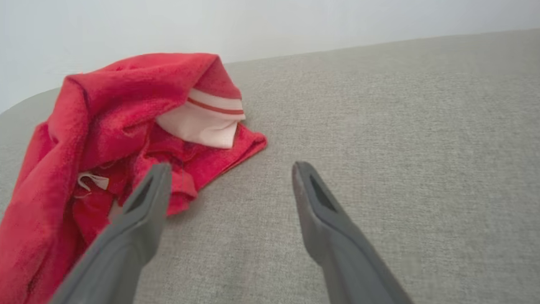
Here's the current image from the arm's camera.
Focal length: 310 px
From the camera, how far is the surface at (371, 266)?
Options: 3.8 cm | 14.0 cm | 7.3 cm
7.3 cm
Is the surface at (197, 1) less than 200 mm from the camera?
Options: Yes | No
No
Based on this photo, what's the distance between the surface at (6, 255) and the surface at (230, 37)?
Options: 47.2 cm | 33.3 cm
47.2 cm
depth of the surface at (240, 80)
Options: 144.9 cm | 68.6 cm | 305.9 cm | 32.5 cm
32.5 cm
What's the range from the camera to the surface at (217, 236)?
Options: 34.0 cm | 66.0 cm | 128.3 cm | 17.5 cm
17.5 cm
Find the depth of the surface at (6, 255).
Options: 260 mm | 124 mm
124 mm
